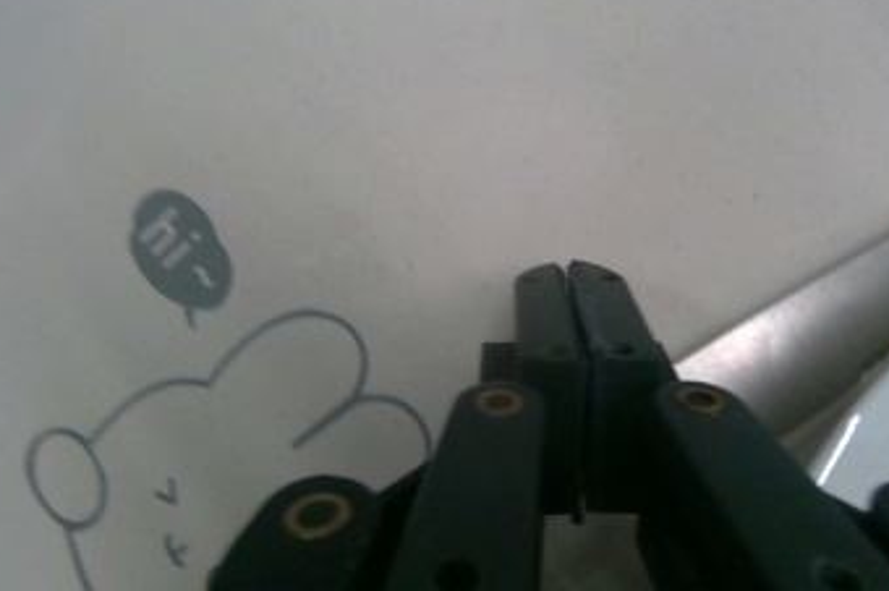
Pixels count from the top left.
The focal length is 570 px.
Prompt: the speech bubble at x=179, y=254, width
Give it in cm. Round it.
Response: Approximately 2 cm.

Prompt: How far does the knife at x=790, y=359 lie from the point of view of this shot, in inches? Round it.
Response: Approximately 4 in.

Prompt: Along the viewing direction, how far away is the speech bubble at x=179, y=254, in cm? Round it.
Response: Approximately 12 cm.

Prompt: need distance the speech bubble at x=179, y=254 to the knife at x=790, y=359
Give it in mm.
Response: Approximately 129 mm.

